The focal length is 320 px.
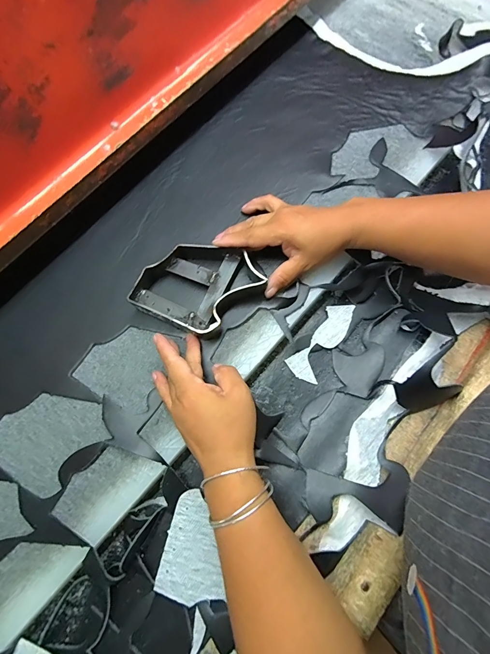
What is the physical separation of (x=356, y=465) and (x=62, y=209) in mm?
434

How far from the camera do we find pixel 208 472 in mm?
284

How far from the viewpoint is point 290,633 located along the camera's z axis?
227mm

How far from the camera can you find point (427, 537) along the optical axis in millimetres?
203

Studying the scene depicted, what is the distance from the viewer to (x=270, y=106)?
1.523 ft

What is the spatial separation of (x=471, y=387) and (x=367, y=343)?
11.6cm

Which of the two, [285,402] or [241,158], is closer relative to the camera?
[285,402]

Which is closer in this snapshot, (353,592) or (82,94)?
(353,592)

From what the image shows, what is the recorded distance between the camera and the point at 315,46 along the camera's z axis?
1.638 ft

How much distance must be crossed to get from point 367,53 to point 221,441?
1.942 feet

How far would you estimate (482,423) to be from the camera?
0.215 metres

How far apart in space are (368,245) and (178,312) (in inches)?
8.91

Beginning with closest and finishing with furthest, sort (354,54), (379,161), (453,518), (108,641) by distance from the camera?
(453,518)
(108,641)
(379,161)
(354,54)

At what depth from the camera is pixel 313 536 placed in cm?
33.6

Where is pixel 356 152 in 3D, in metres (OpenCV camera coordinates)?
(0.154, -0.241, 0.441)

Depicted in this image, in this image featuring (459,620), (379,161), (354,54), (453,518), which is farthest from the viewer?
(354,54)

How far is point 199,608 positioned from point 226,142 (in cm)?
55.4

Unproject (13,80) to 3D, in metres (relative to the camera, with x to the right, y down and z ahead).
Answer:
(-0.198, -0.211, 0.272)

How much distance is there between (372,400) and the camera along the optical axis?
0.368 meters

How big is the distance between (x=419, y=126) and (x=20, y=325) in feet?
1.983

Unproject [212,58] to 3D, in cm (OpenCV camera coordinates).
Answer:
(-4.0, -33.4, 39.7)

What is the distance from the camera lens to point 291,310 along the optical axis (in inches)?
14.94

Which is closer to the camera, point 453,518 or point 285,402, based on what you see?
point 453,518
